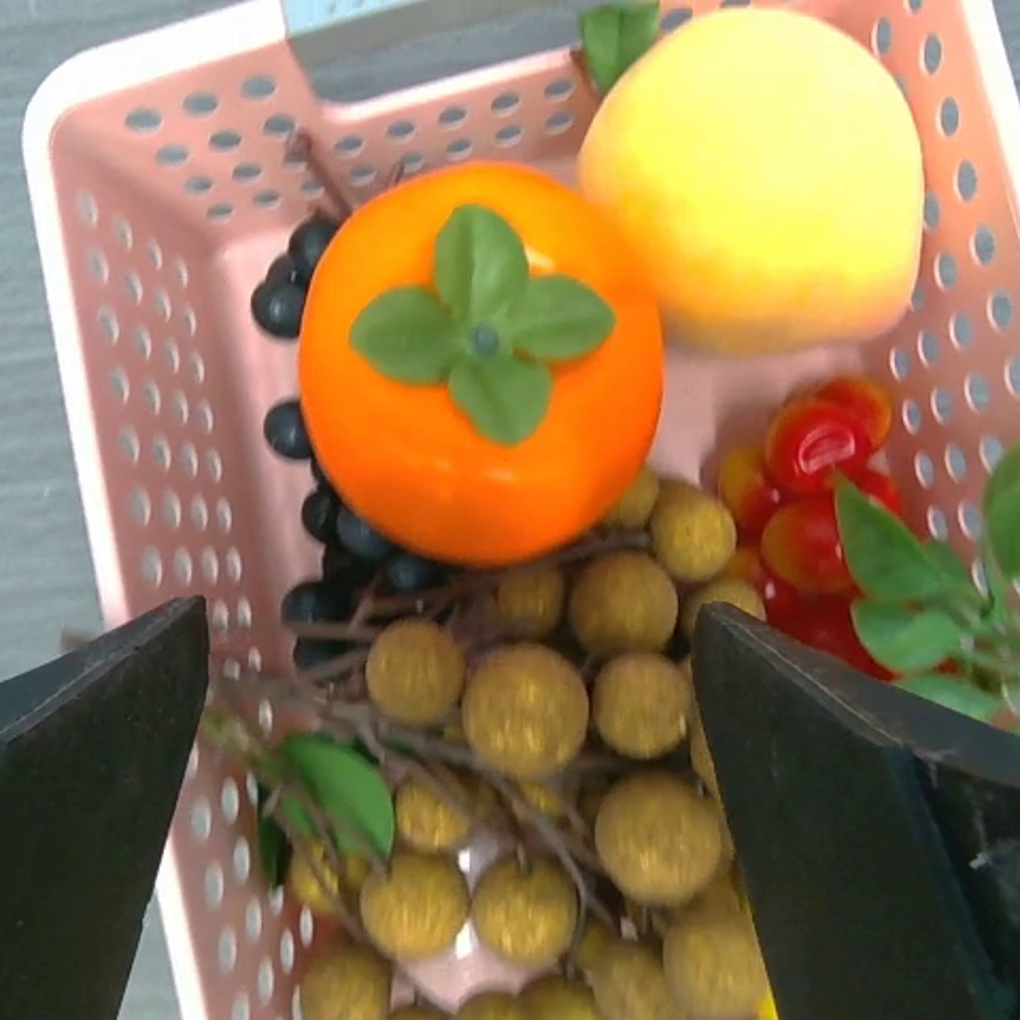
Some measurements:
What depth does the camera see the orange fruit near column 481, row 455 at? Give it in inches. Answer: ~6.3 in
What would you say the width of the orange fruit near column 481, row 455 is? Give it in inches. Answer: ~3.0 in
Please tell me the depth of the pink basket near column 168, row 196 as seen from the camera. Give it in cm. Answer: ~23.0 cm
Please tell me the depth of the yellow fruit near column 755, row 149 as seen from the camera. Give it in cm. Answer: ~17.4 cm
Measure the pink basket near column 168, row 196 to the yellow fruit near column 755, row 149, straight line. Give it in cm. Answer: ~15.4 cm
